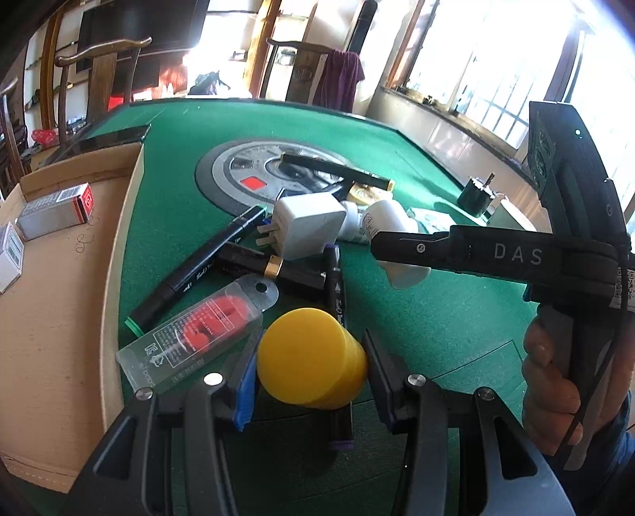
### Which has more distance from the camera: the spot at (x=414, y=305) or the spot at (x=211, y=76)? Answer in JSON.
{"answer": "spot at (x=211, y=76)"}

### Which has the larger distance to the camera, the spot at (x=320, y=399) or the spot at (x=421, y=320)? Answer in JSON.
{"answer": "spot at (x=421, y=320)"}

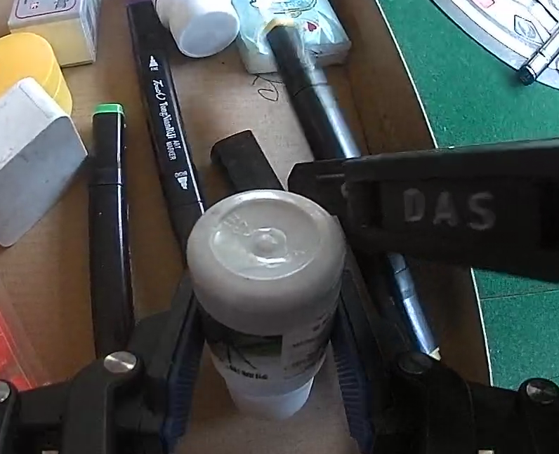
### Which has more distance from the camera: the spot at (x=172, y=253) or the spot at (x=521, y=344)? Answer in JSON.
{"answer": "spot at (x=521, y=344)"}

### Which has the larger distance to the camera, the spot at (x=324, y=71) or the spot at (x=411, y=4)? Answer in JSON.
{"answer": "spot at (x=411, y=4)"}

